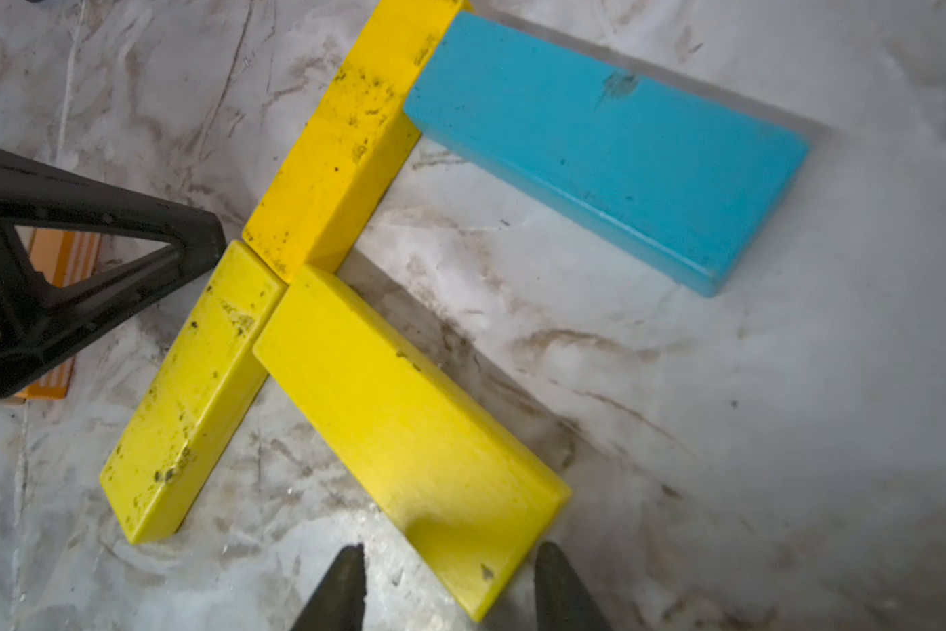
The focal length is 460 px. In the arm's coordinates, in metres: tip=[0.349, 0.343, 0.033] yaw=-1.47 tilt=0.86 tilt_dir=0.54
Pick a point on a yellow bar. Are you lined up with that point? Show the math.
Yellow bar: pixel (453, 478)
Where the gripper would land if lowered straight down: (453, 570)
Gap right in the image ≈ 0.001 m
Gap up in the image ≈ 0.017 m
Image right, in the arm's axes = (cos(yaw), sin(yaw)) = (cos(-1.47), sin(-1.47)) = (0.101, -0.995)
Image up, in the arm's axes = (-sin(yaw), cos(yaw)) = (0.995, 0.101)
Move = gap right * image right + gap up * image up = 0.001 * (0.101, -0.995) + 0.017 * (0.995, 0.101) = (0.017, 0.001) m
Goal = tip + move = (0.349, 0.343) + (0.017, 0.001) = (0.366, 0.344) m
Length of the move = sqrt(0.017^2 + 0.001^2) = 0.017 m
Lined up (within 0.02 m)? 0.017 < 0.02, so yes
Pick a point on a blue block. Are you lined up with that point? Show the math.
Blue block: pixel (660, 167)
Where the gripper would land if lowered straight down: (453, 570)
Gap right in the image ≈ 0.049 m
Gap up in the image ≈ 0.073 m
Image right, in the arm's axes = (cos(yaw), sin(yaw)) = (cos(-1.47), sin(-1.47)) = (0.101, -0.995)
Image up, in the arm's axes = (-sin(yaw), cos(yaw)) = (0.995, 0.101)
Move = gap right * image right + gap up * image up = 0.049 * (0.101, -0.995) + 0.073 * (0.995, 0.101) = (0.078, -0.041) m
Goal = tip + move = (0.349, 0.343) + (0.078, -0.041) = (0.427, 0.302) m
Length of the move = sqrt(0.078^2 + (-0.041)^2) = 0.088 m
Lined up (within 0.02 m)? 0.088 >= 0.02, so no
